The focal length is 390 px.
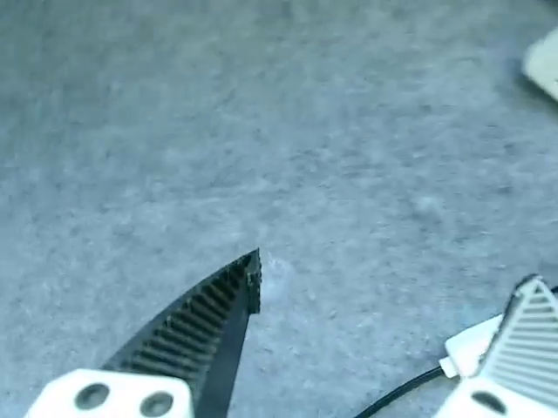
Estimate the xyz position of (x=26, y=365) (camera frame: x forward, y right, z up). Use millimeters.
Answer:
(308, -198, -122)

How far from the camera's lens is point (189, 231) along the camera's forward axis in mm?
271

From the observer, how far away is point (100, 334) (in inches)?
11.57

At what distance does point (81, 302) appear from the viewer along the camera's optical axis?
0.292 m

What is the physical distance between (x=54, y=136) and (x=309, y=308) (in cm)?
21.4

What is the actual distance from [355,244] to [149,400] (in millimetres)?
197

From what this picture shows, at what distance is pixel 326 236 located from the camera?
25.7 cm

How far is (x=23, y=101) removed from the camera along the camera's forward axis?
277 mm

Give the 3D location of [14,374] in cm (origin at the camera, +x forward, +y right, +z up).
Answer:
(31.2, -21.0, -13.2)

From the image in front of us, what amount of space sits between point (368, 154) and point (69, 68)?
0.684ft

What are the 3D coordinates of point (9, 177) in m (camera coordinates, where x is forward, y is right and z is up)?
(0.287, -0.196, 0.024)

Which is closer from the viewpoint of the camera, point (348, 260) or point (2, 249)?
point (348, 260)

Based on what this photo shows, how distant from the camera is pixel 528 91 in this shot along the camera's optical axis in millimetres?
227

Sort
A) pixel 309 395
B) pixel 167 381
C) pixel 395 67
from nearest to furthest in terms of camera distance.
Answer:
pixel 167 381 < pixel 395 67 < pixel 309 395

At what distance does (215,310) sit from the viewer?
0.101m

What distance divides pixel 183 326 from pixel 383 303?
19.1 cm

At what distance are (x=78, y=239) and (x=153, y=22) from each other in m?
0.158

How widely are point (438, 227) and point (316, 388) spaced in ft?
0.452

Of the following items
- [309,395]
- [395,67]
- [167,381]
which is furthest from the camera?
[309,395]

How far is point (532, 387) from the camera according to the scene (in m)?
0.075

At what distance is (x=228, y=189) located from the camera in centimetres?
26.2

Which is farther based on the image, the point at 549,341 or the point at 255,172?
the point at 255,172

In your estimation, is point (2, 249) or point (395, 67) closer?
point (395, 67)
